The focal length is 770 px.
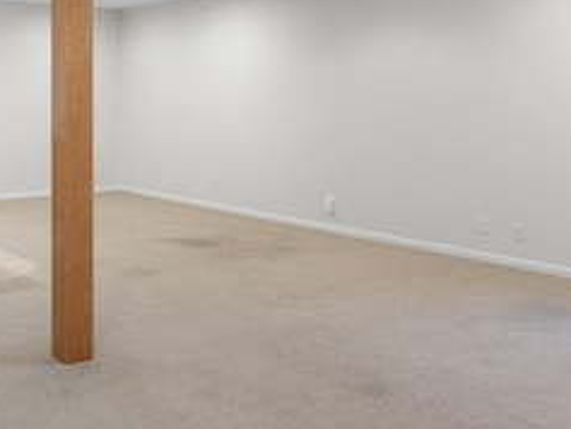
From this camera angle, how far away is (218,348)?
13.2 ft

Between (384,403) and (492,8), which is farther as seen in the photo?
(492,8)

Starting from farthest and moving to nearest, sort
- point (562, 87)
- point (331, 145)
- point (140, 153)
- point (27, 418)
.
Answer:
point (140, 153), point (331, 145), point (562, 87), point (27, 418)

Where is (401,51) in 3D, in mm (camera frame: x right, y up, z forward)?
(952, 1403, 6700)

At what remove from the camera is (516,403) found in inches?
141

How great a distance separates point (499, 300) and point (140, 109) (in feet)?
18.4

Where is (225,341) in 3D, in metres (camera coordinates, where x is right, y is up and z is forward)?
(-0.34, -0.65, 4.14)

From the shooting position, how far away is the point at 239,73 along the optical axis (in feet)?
26.9

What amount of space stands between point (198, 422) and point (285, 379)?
623 mm

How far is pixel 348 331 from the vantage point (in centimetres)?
442

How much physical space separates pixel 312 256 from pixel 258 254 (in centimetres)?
42

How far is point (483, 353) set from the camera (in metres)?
4.20

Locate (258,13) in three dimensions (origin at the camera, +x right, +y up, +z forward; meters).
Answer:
(-0.28, 2.10, 7.88)

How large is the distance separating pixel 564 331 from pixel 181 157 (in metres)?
5.31

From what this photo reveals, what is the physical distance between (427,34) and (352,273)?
7.02 feet

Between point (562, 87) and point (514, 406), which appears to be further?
point (562, 87)

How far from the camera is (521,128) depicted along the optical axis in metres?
6.04

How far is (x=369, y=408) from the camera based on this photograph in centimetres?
340

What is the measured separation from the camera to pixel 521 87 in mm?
6006

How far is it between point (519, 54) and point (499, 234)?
1.37 meters

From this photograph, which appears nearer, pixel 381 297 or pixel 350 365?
pixel 350 365

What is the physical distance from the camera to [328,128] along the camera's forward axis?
7.37 metres

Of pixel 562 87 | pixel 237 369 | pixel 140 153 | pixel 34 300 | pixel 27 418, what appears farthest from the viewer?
pixel 140 153
